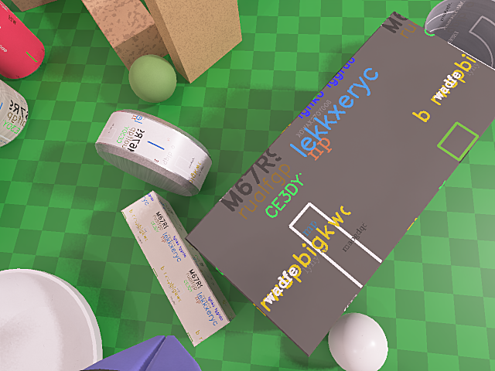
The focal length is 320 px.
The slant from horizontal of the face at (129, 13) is 0°.
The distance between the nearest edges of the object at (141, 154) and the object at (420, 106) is 3.4 cm.
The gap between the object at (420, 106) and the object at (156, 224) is 1.1 cm.
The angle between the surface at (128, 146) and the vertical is 89°.
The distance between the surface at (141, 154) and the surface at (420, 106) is 17.6 cm.
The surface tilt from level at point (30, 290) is 36°.
